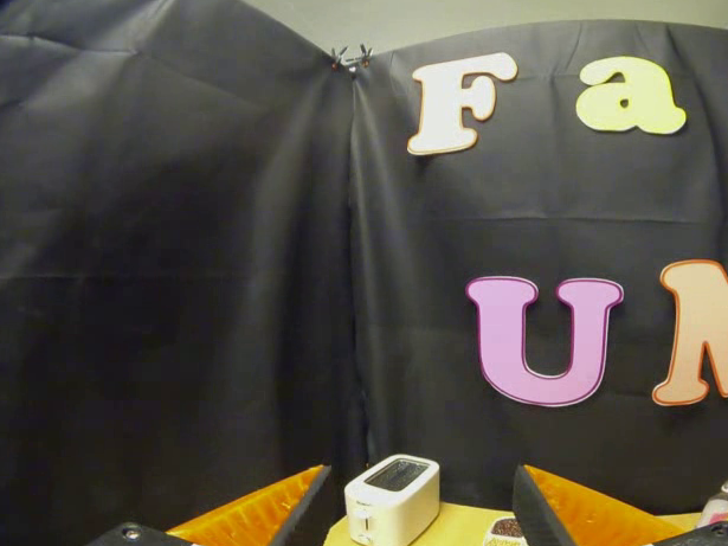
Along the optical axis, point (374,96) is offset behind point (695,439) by 24.0in.
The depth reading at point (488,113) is 31.7in.
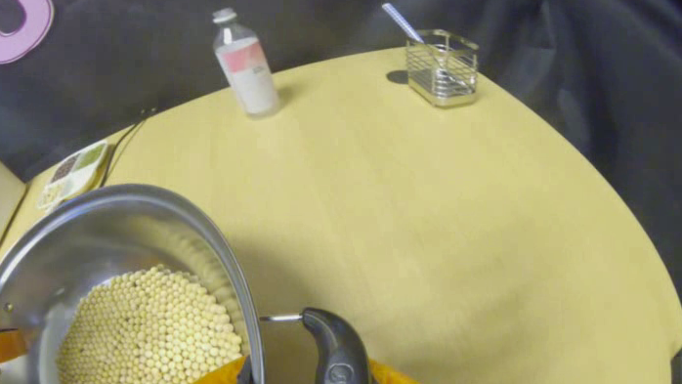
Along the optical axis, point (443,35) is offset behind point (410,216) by 4.6in.
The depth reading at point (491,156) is 12.8in.
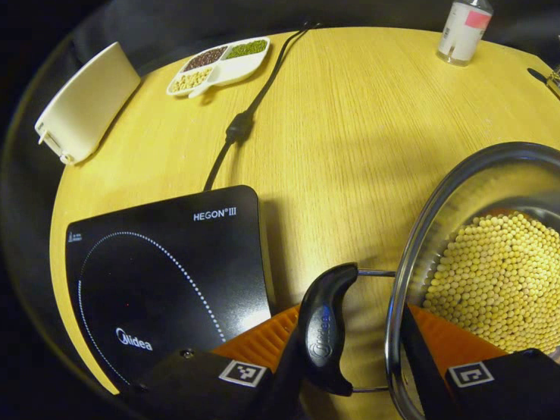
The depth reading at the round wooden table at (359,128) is 8.8in.
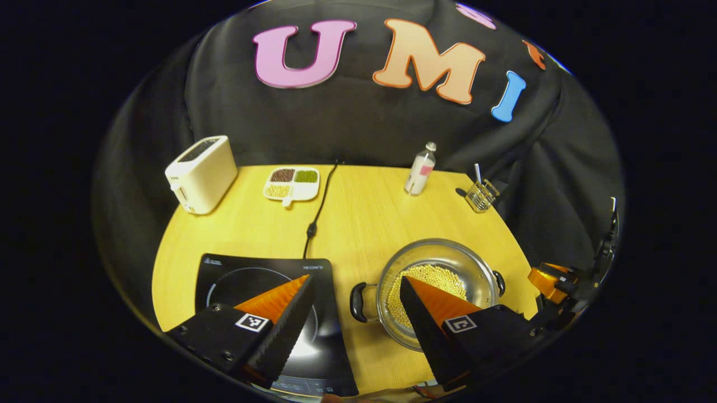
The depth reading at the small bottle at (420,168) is 18.9in.
